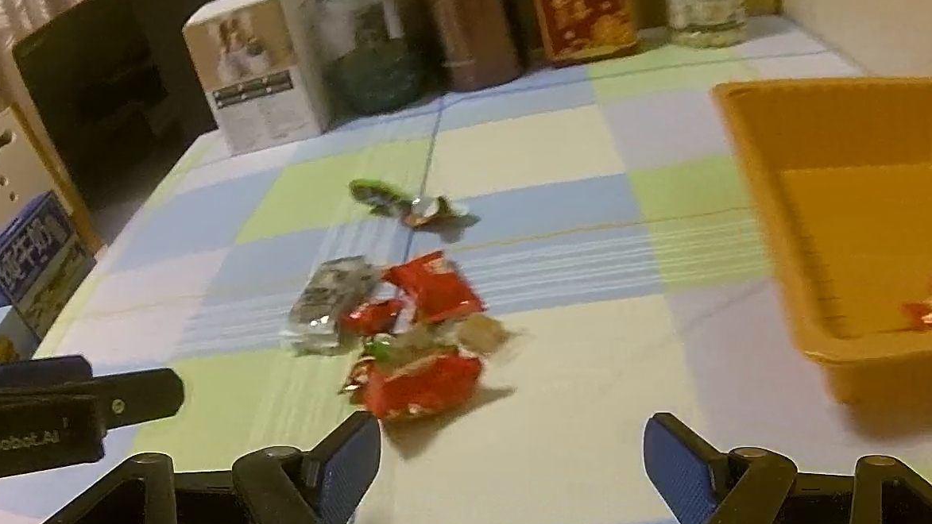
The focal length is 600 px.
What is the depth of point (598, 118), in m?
0.54
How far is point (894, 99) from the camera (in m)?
0.36
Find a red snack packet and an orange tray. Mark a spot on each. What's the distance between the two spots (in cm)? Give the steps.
Red snack packet: at (443, 295), depth ≈ 36.1 cm
Orange tray: at (880, 185), depth ≈ 36.7 cm
Gap in the image plane ≈ 31.9 cm
Depth gap = 36.7 − 36.1 = 0.6 cm
Straight-line distance = √(gap in the image plane² + depth gap²) = √(31.9² + 0.6²) = 31.9 cm
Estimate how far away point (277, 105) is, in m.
0.64
